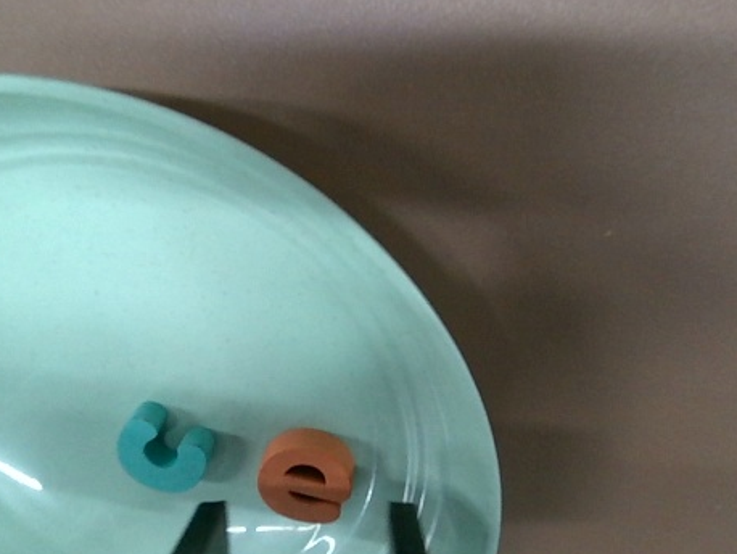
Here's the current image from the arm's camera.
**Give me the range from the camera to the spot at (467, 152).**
0.133 metres.

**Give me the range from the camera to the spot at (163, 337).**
0.152 metres.

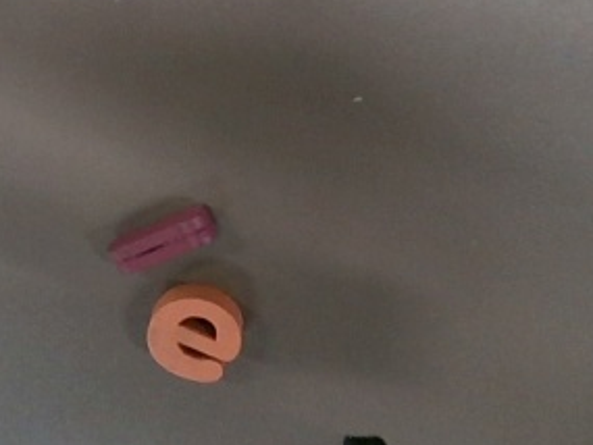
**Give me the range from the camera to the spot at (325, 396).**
0.234 metres.

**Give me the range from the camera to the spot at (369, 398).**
0.234 metres.

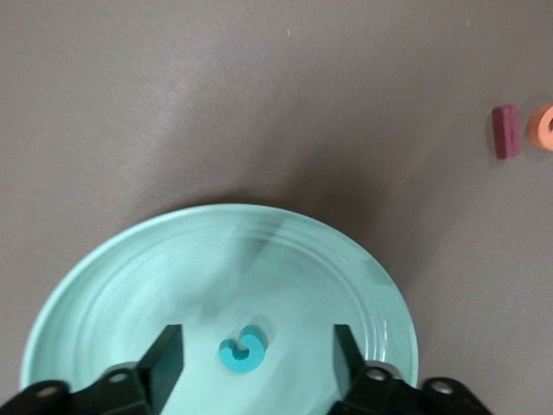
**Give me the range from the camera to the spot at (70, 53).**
0.153 metres.

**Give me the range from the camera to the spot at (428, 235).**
0.192 metres.

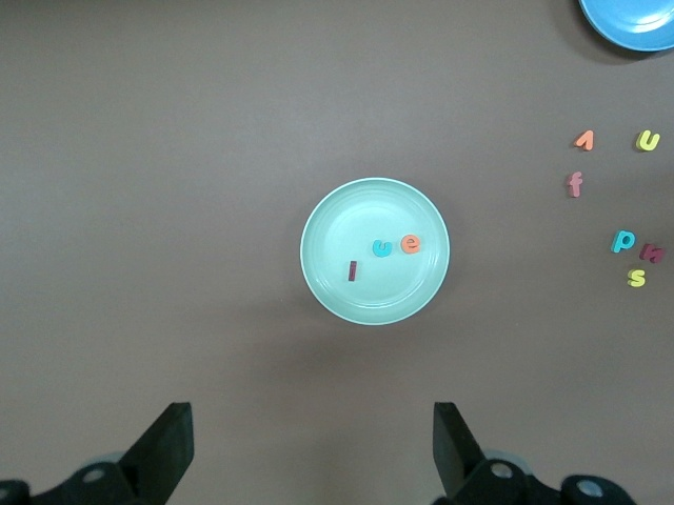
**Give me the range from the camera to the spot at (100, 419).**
0.600 metres.

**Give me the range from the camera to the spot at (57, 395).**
0.594 metres.

